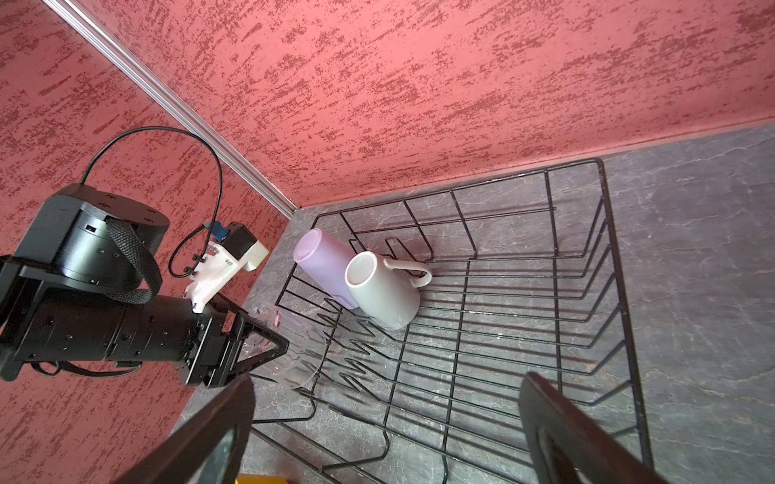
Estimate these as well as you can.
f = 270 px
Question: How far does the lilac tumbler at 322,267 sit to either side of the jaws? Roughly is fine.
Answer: 0.10 m left

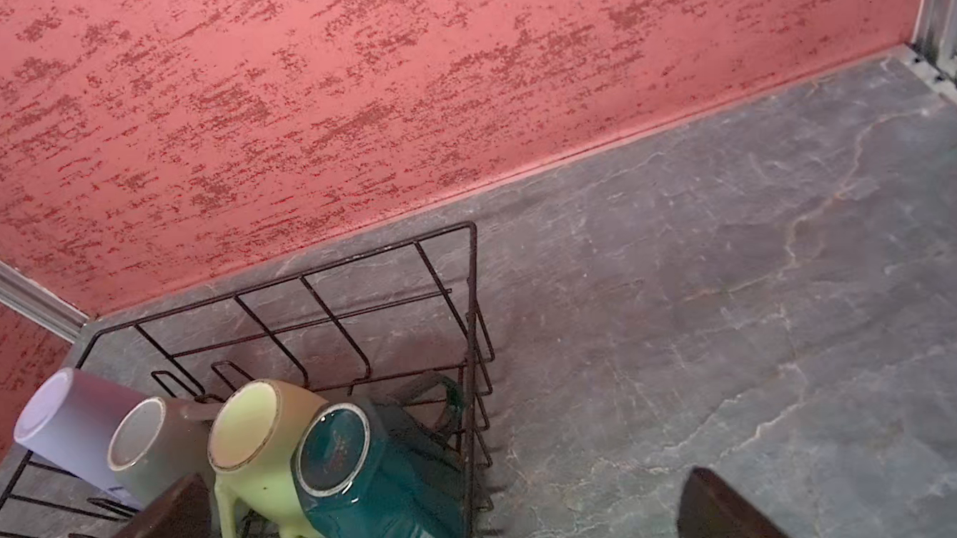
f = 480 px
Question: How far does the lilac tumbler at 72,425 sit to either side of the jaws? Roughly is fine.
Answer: 0.30 m left

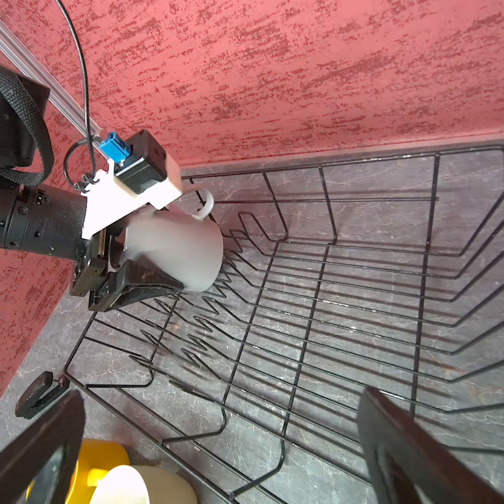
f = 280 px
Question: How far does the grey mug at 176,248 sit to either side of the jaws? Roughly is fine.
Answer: 0.04 m left

